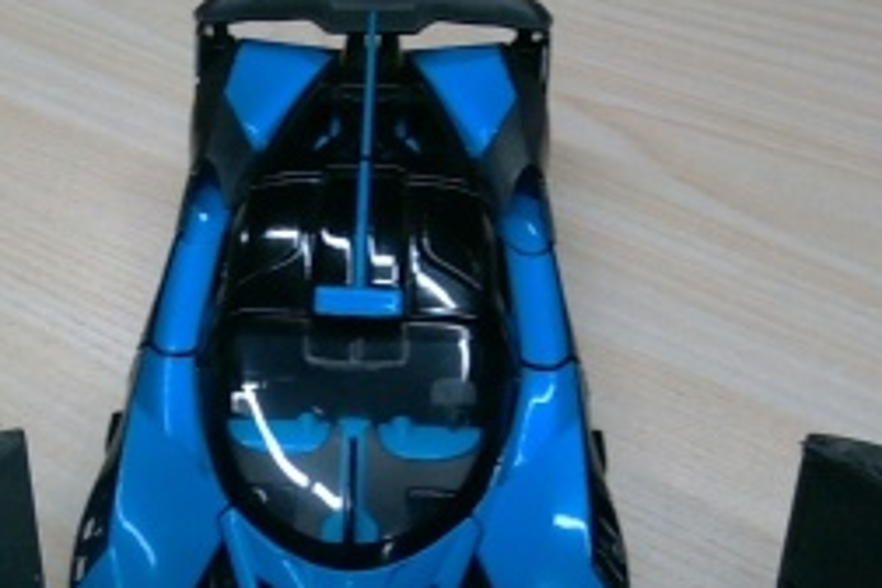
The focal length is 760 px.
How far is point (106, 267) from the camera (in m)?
0.153
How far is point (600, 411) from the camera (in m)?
0.133
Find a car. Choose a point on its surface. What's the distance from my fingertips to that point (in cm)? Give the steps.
Where the fingertips would meet: pixel (398, 446), depth ≈ 11.2 cm
Car: pixel (351, 565), depth ≈ 9.2 cm
Forward = object depth − fingertip depth = 9.2 − 11.2 = -2.0 cm
Right of the fingertips ≈ -0.7 cm
Down from the fingertips ≈ 1.3 cm
Straight-line distance = √(forward² + right² + down²) = √((-2.0)² + (-0.7)² + 1.3²) = 2.5 cm
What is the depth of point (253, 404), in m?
0.101
